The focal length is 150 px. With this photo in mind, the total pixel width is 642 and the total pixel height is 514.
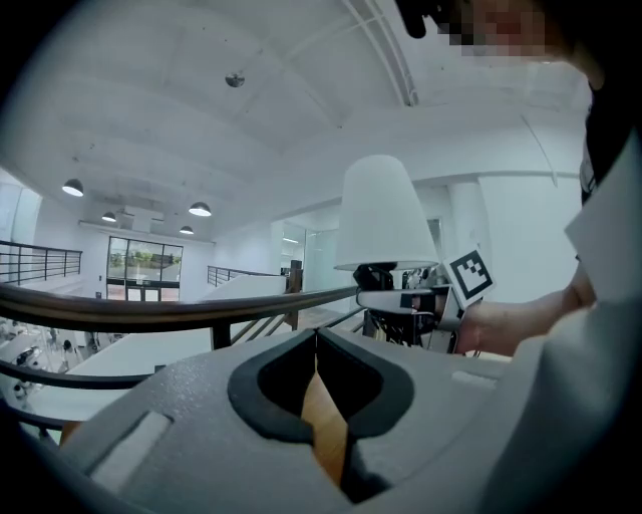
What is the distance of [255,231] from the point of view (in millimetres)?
4212

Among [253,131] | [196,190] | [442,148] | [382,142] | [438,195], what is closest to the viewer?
[442,148]

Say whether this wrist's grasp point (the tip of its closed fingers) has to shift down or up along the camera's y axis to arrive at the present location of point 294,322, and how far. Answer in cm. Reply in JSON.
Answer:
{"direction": "down", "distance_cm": 117.2}

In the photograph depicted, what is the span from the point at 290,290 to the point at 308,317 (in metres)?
1.402

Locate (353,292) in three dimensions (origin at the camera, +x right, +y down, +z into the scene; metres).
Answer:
(0.294, 0.322, 1.291)

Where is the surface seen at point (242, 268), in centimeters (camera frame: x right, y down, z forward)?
(-250.4, 40.3, 456.0)

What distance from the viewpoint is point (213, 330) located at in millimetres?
425

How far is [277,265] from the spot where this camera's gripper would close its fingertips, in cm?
384.0

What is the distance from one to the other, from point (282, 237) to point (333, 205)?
1.884 metres

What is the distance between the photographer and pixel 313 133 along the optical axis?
266.1 cm

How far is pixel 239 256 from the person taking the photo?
15.522 feet

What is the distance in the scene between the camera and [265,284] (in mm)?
2424

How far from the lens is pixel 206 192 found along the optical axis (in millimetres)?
4400

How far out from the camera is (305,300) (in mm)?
796

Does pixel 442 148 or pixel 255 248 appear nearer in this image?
pixel 442 148

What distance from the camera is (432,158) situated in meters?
1.412

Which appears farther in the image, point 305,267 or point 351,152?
point 305,267

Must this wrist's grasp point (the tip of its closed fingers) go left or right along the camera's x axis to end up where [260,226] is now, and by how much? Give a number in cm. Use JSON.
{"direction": "left", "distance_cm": 169.9}

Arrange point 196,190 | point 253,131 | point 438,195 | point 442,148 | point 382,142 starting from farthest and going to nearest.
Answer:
1. point 196,190
2. point 438,195
3. point 253,131
4. point 382,142
5. point 442,148

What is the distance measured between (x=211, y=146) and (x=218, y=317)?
4.137m

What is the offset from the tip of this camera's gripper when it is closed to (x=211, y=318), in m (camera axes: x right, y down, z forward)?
(-0.369, 0.155, 0.308)

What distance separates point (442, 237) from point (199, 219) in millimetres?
8783

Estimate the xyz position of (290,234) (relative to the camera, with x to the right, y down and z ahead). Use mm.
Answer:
(-981, -719, 4930)

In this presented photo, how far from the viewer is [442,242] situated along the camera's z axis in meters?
2.891

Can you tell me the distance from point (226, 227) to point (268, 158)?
9.860ft

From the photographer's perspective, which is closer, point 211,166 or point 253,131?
point 253,131

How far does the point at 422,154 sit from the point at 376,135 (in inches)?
32.00
